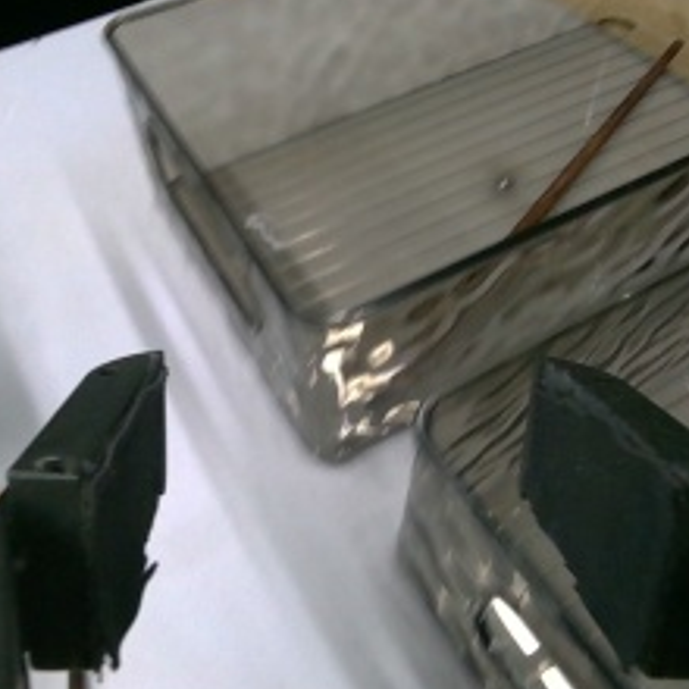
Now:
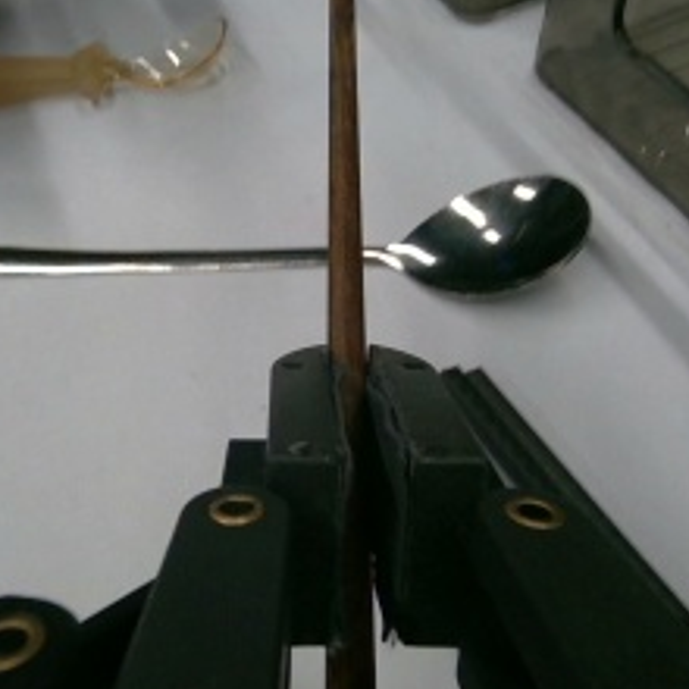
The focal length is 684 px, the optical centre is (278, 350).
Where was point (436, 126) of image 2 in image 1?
[286, 642]
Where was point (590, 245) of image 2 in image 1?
out of view
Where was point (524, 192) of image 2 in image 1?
out of view
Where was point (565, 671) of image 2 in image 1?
on the gripper
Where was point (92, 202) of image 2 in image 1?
out of view
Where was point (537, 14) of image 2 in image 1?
[398, 444]
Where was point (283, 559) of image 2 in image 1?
on the gripper
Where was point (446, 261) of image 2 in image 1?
out of view
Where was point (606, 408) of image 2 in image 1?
out of view
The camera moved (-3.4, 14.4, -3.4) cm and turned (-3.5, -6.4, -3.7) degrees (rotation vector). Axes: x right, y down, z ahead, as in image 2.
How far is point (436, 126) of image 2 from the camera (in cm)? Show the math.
Match in image 1: (286, 642)
Lens distortion: small
With the camera's turn undone = (286, 642) rotated by (3.5, 6.4, 3.7) degrees = (344, 598)
Disparity in y = 598 - 126 = 472 px
Pixels from centre = 598 - 350 = 248 px
Depth = (focal length × move down - pixels from centre × move ahead) / disparity = (684 × 14.4 - 248 × (-3.4)) / 472 = (9849.6 - (-843.2)) / 472 = 10692.8 / 472 = 22.7 cm
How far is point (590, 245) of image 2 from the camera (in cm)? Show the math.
Match in image 1: out of view, so can't triangulate
Depth by eye ≈ 19.2 cm
